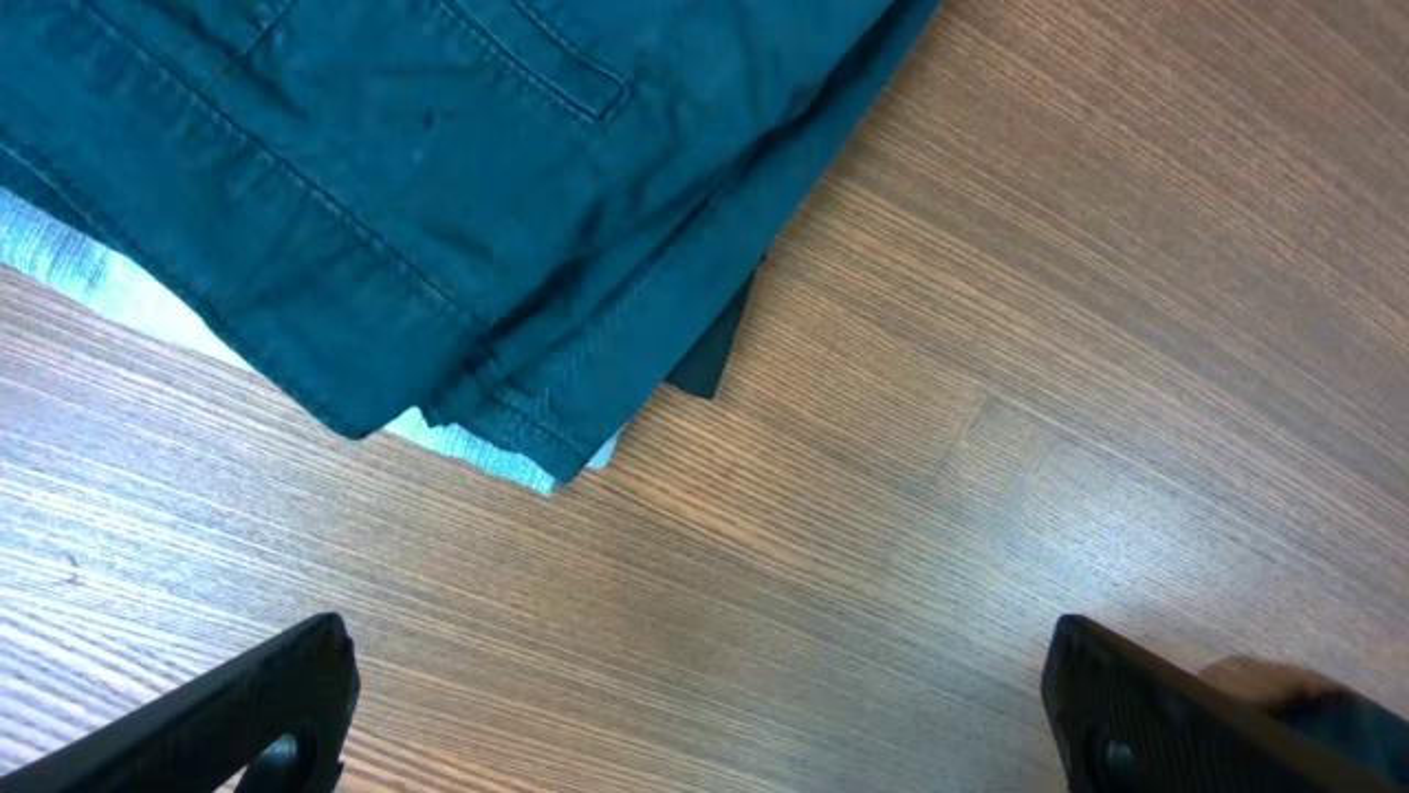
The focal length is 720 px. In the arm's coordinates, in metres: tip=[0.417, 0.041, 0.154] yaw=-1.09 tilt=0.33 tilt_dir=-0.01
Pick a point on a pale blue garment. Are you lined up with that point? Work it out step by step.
Pale blue garment: at (47, 250)
Spot straight below the gripper: (628, 417)
Gap right in the picture ≈ -0.163 m
Gap up in the picture ≈ 0.055 m
Picture right, in the arm's axes = (cos(yaw), sin(yaw)) = (cos(-1.09), sin(-1.09)) = (0.462, -0.887)
Picture up, in the arm's axes = (-sin(yaw), cos(yaw)) = (0.887, 0.462)
Move = gap right × picture right + gap up × picture up = -0.163 × (0.462, -0.887) + 0.055 × (0.887, 0.462) = (-0.027, 0.170) m
New position = tip + move = (0.417, 0.041) + (-0.027, 0.170) = (0.390, 0.211) m
Distance to move = √((-0.027)² + 0.170²) = 0.172 m
Lined up (within 0.02 m)? 0.172 ≥ 0.02, so no
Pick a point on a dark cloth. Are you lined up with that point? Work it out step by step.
Dark cloth: at (443, 188)
Spot straight below the gripper: (628, 417)
Gap right in the picture ≈ -0.046 m
Gap up in the picture ≈ 0.068 m
Picture right, in the arm's axes = (cos(yaw), sin(yaw)) = (cos(-1.09), sin(-1.09)) = (0.462, -0.887)
Picture up, in the arm's axes = (-sin(yaw), cos(yaw)) = (0.887, 0.462)
Move = gap right × picture right + gap up × picture up = -0.046 × (0.462, -0.887) + 0.068 × (0.887, 0.462) = (0.039, 0.072) m
New position = tip + move = (0.417, 0.041) + (0.039, 0.072) = (0.456, 0.113) m
Distance to move = √(0.039² + 0.072²) = 0.082 m
Lined up (within 0.02 m)? 0.082 ≥ 0.02, so no
